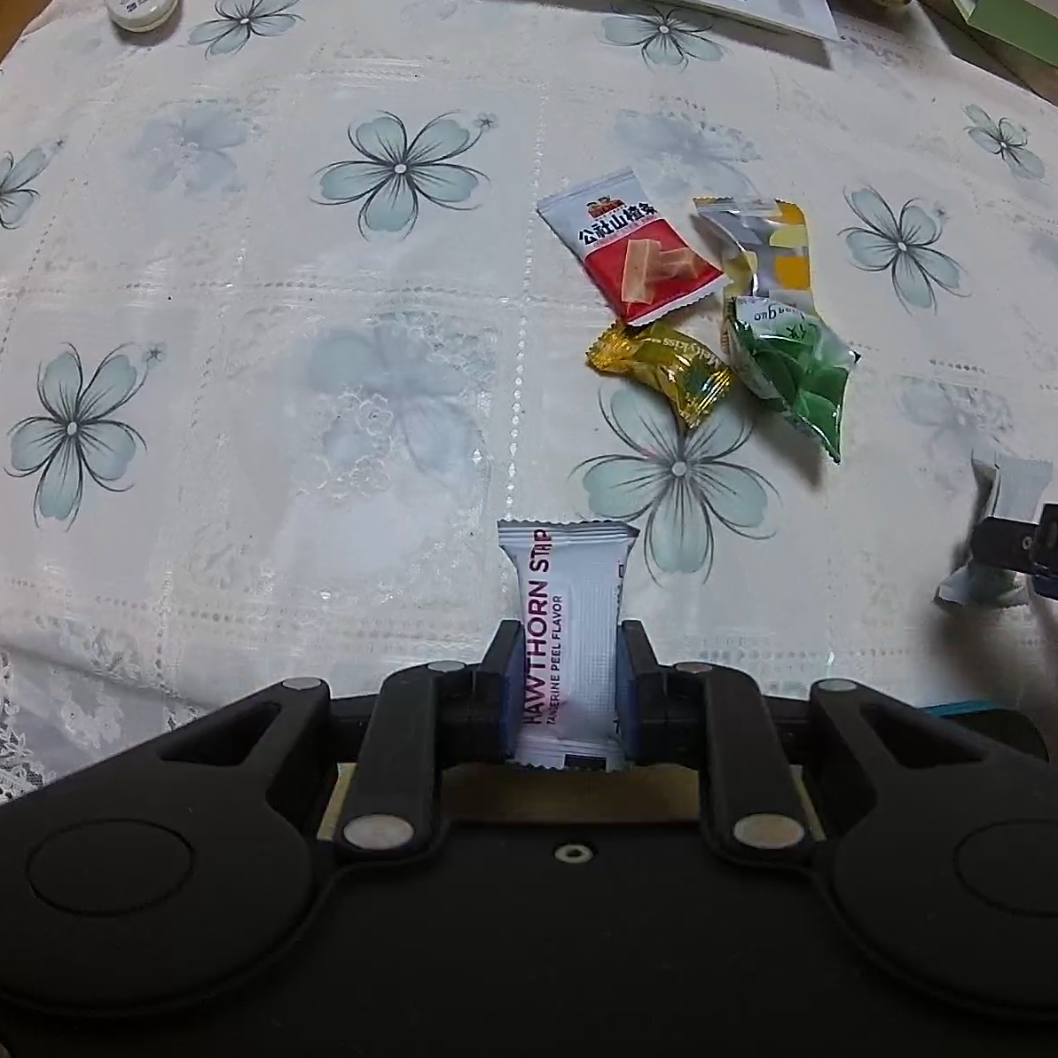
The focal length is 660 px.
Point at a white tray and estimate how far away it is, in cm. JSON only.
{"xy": [748, 2], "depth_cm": 31.3}
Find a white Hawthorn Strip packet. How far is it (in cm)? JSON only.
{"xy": [570, 578], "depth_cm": 15.5}
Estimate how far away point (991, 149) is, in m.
0.339
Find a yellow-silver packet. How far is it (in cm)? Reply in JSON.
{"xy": [764, 246], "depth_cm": 25.9}
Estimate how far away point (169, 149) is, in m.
0.255
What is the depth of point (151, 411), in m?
0.223
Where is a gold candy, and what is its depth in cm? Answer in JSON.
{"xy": [663, 362], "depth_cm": 23.6}
